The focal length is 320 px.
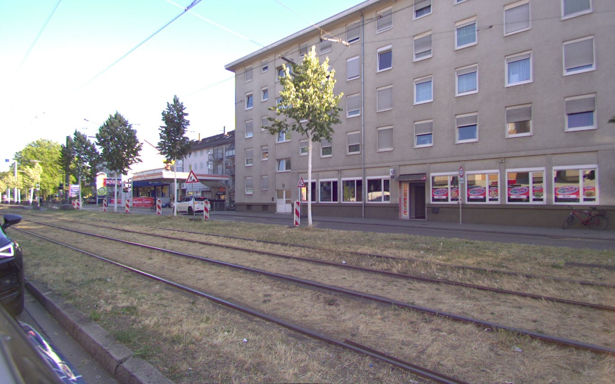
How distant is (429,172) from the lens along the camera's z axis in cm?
1984

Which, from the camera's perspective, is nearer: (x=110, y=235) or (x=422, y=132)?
(x=110, y=235)

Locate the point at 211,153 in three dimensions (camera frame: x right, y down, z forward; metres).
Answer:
(-17.87, -7.24, 62.79)

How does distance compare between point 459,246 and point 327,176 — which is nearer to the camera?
point 459,246

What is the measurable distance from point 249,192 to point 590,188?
81.3 feet

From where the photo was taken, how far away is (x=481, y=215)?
58.8ft

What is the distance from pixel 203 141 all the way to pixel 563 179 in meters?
68.1

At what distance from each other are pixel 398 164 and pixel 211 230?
42.3ft

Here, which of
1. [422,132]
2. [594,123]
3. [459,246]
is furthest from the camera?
[422,132]

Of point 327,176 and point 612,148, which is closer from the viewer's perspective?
point 612,148

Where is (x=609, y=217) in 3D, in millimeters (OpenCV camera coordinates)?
(13657, 1167, 14254)

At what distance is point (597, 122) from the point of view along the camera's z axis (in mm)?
14916

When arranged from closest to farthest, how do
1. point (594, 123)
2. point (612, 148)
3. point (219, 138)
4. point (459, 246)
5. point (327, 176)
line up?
point (459, 246), point (612, 148), point (594, 123), point (327, 176), point (219, 138)

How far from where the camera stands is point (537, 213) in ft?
53.3

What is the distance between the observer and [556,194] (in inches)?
624

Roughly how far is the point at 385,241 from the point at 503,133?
12213mm

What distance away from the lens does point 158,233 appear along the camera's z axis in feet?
44.1

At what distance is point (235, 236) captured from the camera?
12.2m

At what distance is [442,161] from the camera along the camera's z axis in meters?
19.2

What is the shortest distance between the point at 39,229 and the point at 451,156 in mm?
22476

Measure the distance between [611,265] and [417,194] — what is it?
57.0ft

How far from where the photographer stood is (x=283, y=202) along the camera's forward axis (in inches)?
1108

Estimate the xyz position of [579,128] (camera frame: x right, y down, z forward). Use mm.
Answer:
(13288, -2912, 15346)
